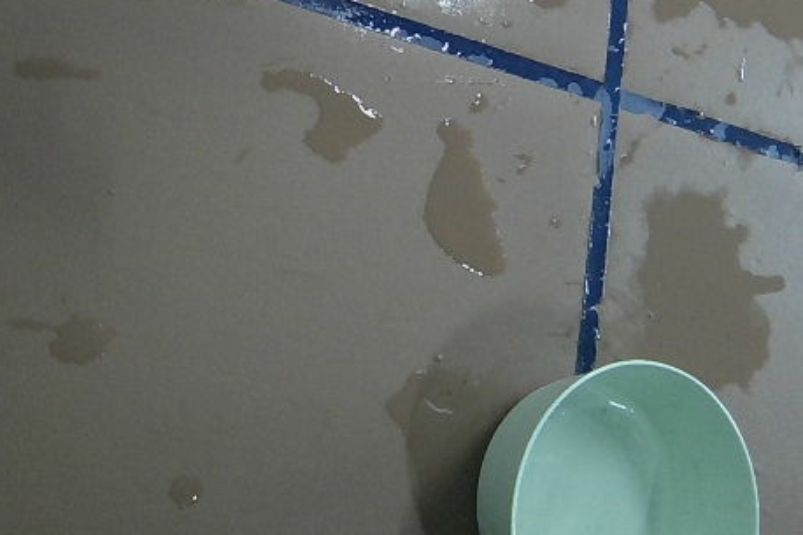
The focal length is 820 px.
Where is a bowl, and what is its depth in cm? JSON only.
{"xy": [618, 477], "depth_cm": 35.5}
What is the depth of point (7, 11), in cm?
29.1
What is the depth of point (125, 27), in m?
0.31
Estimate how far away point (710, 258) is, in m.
0.40
